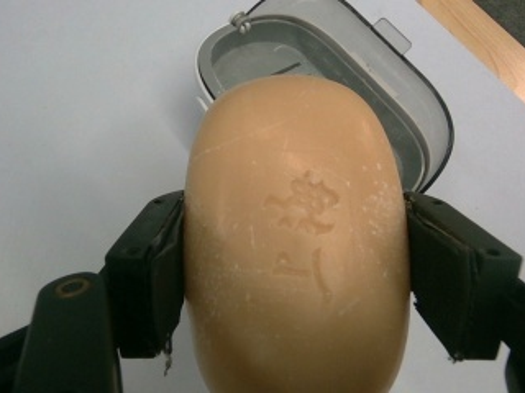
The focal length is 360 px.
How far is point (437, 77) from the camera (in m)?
0.235
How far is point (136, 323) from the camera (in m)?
0.068
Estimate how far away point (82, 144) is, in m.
0.204
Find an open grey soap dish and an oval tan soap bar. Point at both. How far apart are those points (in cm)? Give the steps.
Open grey soap dish: pixel (399, 99), depth: about 18.1 cm
Oval tan soap bar: pixel (297, 238), depth: about 6.9 cm
Difference across the image: about 8.5 cm
Depth difference = 18.1 - 6.9 = 11.2 cm
Straight-line distance = sqrt(difference across the image^2 + depth difference^2) = sqrt(8.5^2 + 11.2^2) = 14.1 cm
